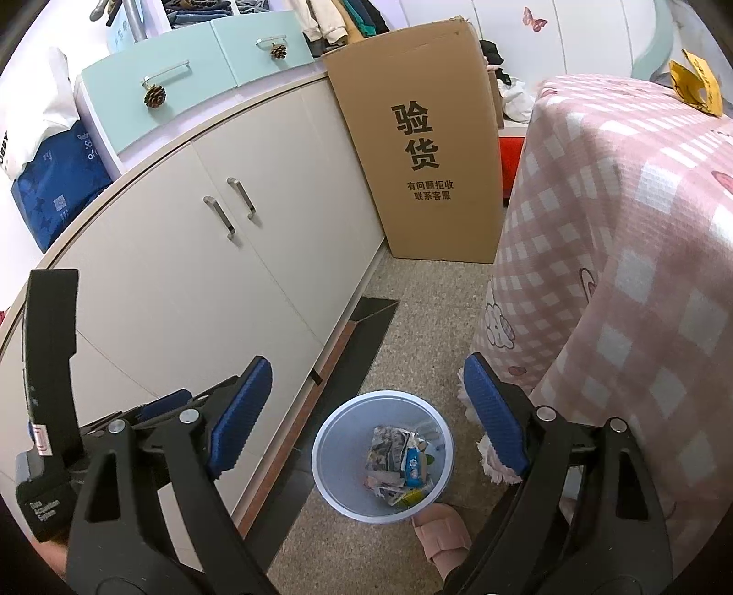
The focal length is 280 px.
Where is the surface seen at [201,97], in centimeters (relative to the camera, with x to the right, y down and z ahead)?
(-39.3, -43.4, 47.1)

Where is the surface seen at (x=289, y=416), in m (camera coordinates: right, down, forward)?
(-0.225, 0.383, 0.715)

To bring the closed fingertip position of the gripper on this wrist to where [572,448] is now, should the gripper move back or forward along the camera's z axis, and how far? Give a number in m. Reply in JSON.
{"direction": "back", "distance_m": 0.076}

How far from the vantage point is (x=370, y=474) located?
540mm

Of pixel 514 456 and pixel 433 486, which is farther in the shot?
pixel 433 486

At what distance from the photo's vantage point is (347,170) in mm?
859

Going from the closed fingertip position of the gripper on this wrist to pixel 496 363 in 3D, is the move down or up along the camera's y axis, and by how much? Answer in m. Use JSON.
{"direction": "down", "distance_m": 0.060}

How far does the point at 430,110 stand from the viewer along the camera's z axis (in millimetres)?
665

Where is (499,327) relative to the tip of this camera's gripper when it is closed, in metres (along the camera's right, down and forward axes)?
(0.132, 0.010, 0.134)

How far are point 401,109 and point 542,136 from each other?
0.713 metres

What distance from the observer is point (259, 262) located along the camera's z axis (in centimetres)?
60.3

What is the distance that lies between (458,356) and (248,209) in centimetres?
66.6

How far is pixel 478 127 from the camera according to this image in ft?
2.134

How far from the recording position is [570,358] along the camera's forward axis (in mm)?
82

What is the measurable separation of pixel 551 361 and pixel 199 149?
637 mm

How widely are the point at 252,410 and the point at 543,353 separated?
262 millimetres

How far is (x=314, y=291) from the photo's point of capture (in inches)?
30.80

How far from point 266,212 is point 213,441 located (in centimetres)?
60.7

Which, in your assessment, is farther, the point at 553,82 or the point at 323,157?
the point at 323,157

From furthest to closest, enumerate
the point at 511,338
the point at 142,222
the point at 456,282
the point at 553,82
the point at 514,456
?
1. the point at 456,282
2. the point at 142,222
3. the point at 511,338
4. the point at 553,82
5. the point at 514,456

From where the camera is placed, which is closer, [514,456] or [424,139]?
[514,456]

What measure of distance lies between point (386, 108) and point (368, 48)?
0.634 feet

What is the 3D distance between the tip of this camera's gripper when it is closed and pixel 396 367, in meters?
0.712

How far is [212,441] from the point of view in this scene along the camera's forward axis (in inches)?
2.39

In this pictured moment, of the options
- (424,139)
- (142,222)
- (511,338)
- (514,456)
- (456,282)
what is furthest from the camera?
(456,282)

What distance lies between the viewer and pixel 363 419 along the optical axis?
52.4 centimetres

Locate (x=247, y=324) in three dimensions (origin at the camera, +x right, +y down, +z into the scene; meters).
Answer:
(-0.268, 0.095, 0.581)
